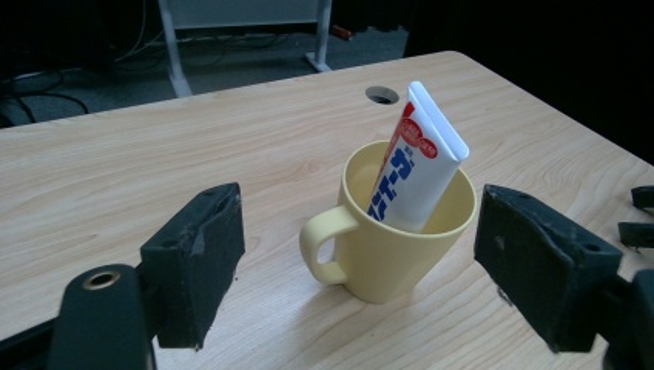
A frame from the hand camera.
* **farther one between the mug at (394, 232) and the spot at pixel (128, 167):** the spot at pixel (128, 167)
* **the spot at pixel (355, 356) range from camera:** 23.3cm
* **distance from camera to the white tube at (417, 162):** 17.0cm
